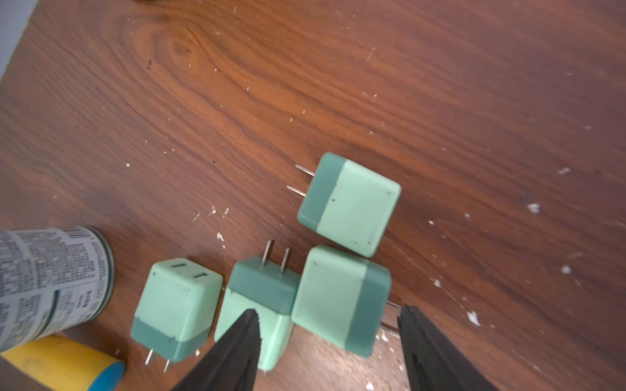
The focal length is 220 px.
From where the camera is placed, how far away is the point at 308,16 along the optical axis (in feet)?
0.581

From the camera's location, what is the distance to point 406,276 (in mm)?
138

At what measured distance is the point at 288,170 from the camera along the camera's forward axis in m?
0.163

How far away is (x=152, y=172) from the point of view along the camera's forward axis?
0.187 metres

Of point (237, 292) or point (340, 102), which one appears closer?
point (237, 292)

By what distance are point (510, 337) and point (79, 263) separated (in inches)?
11.19

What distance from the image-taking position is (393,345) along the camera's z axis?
0.443 feet

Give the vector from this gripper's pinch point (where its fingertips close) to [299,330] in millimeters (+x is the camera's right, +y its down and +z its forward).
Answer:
(-16, 33, 53)

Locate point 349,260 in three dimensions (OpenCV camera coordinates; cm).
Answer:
(1.5, 3.3, 12.1)

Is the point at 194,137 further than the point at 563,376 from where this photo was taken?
Yes

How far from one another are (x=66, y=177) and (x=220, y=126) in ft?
0.536

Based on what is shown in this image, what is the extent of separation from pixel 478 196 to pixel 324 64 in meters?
0.138

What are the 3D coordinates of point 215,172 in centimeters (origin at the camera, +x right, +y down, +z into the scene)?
(-8.5, -1.8, 17.5)

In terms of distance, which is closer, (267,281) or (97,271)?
(267,281)

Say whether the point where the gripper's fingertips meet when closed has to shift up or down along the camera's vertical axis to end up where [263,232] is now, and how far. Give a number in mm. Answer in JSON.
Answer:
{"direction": "up", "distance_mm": 26}

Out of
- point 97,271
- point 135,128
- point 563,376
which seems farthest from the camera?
point 135,128

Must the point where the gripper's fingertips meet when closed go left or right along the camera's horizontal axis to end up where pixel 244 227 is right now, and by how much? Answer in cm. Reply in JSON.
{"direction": "left", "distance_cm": 5.9}

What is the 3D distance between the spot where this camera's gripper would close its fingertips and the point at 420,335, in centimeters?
3.9

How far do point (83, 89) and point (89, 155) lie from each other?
0.067 metres

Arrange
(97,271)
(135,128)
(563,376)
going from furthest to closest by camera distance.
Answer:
(135,128) > (97,271) > (563,376)

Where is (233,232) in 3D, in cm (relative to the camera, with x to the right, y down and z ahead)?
(-6.7, 2.5, 16.5)

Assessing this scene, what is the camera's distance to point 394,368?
13.3 centimetres

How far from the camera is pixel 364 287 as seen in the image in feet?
0.385

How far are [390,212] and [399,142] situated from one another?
0.174ft

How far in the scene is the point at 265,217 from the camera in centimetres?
16.2

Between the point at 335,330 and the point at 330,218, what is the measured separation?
2.22 inches

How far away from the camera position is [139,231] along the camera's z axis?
182 millimetres
